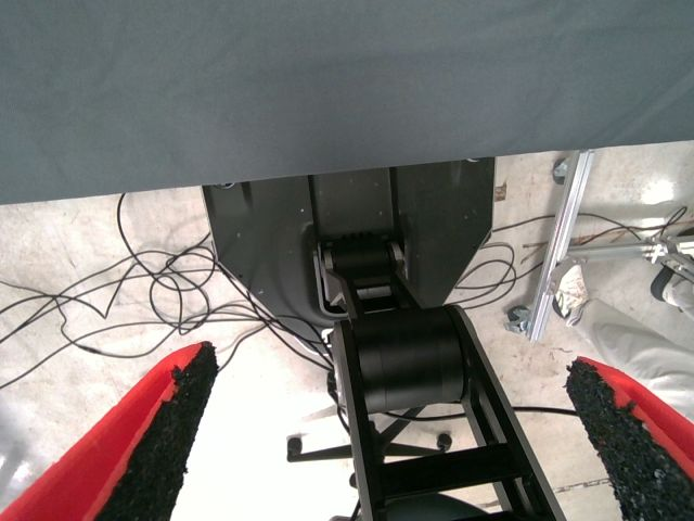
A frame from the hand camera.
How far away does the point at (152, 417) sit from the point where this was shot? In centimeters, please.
7.1
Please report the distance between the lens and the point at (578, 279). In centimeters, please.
133.7
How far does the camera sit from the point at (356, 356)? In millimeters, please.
493
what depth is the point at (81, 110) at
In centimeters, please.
20.7
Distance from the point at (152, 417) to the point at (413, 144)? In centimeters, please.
20.6
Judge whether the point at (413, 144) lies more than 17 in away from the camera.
Nope
